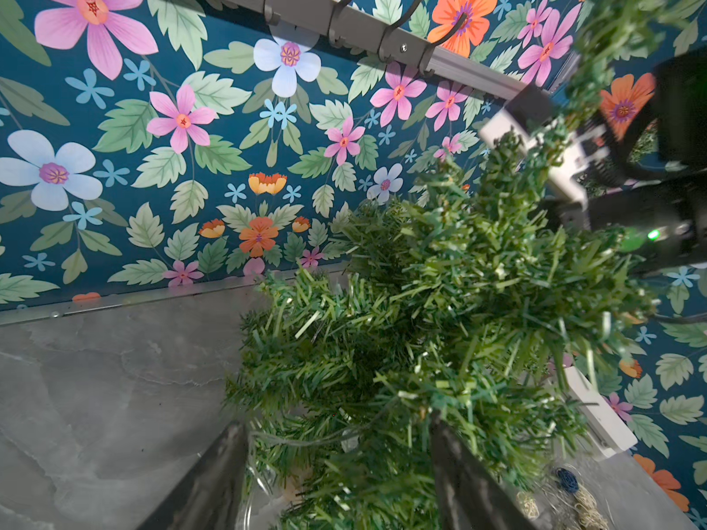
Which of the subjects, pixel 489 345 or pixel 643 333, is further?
pixel 643 333

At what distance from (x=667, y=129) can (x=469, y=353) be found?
179mm

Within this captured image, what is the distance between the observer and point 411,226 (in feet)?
0.485

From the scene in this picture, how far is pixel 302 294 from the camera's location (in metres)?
0.170

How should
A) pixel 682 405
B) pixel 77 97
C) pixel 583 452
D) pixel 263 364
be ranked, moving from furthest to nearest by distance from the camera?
pixel 682 405, pixel 583 452, pixel 77 97, pixel 263 364

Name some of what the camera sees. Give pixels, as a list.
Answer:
- string light (314,441)

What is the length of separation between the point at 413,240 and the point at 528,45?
609 mm

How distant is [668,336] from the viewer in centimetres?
59.6

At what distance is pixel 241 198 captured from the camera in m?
0.464

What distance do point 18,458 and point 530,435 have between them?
17.97 inches

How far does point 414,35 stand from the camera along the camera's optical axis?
38.8cm

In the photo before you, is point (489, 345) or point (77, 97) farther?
point (77, 97)

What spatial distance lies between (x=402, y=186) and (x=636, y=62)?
18.80 inches

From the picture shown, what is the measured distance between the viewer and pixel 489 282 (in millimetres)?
152

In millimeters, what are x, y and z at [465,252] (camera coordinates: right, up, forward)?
(54, 5, 146)

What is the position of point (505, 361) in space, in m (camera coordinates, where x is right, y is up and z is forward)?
(0.077, -0.046, 0.153)

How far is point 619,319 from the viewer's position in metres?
0.130

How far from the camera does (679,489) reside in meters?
0.614
